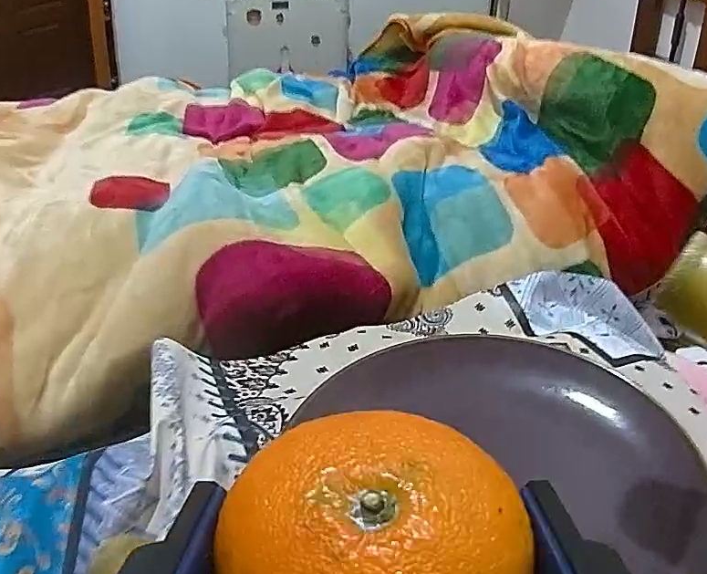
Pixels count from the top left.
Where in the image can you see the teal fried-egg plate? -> There isn't a teal fried-egg plate in this view.
